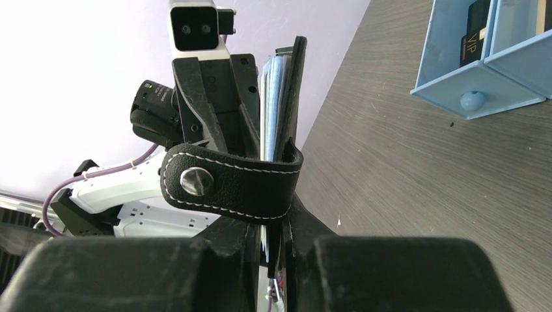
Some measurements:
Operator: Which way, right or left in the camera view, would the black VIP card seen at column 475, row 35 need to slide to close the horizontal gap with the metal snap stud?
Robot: left
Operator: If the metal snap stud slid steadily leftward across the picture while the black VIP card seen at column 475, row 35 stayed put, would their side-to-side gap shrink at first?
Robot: no
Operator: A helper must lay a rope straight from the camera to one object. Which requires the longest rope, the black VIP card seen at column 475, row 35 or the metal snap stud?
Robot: the black VIP card
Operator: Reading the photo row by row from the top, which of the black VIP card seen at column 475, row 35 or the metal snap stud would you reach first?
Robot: the black VIP card
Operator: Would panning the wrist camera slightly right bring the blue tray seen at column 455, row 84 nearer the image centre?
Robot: yes
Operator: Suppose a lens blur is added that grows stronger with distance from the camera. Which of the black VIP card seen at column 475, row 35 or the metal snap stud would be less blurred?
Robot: the metal snap stud
